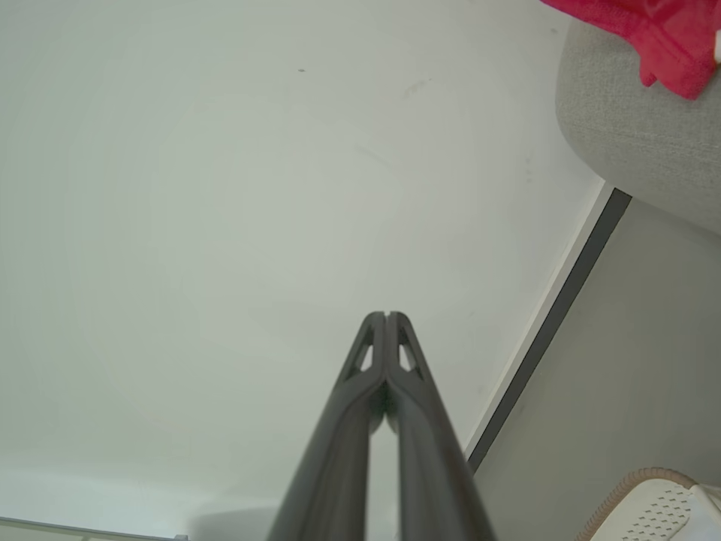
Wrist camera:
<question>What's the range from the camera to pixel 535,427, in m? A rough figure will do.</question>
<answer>About 0.74 m</answer>
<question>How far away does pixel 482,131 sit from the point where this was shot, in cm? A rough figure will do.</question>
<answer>About 58 cm</answer>
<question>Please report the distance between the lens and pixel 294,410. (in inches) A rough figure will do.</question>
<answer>About 33 in</answer>
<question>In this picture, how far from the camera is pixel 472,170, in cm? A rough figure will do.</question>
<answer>About 61 cm</answer>
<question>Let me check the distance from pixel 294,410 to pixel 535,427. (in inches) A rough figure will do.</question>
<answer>About 21 in</answer>
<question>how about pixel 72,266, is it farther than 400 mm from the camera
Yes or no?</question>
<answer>Yes</answer>
